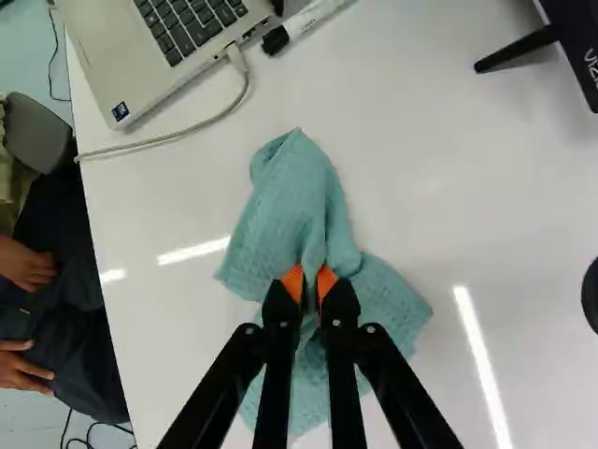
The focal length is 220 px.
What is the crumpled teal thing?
It is a piece of cloth, like a small towel.
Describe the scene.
A gripper with black fingers and orange tips is pinching a teal cloth on a glossy white table. A silver laptop with a cable plugged in and a black-and-white marker sit near the top. Part of a seated person is visible on the left.
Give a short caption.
Gripper pinching a cloth on a white table
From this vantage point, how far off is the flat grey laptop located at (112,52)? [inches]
9.7 in
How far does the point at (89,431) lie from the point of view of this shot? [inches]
43.4 in
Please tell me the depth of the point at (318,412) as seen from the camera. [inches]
7.1 in
